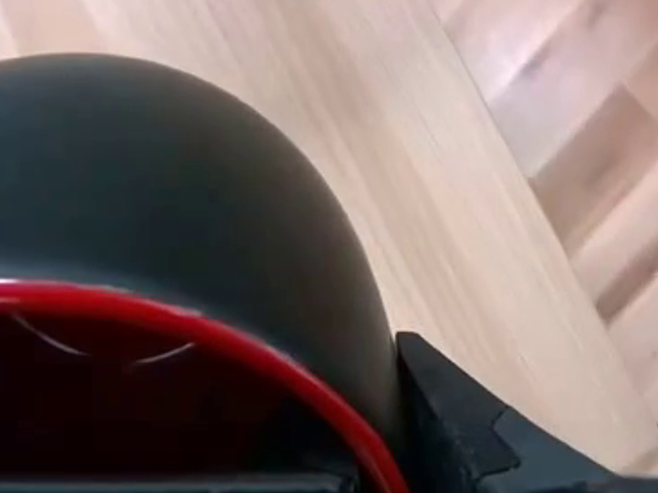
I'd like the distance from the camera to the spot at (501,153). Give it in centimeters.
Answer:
25.6
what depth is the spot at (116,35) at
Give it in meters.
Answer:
0.243
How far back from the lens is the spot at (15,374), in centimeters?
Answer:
12.8
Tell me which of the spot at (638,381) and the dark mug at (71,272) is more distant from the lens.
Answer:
spot at (638,381)
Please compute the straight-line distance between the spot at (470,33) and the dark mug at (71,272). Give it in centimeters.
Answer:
27.7
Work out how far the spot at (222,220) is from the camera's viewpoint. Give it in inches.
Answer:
2.7
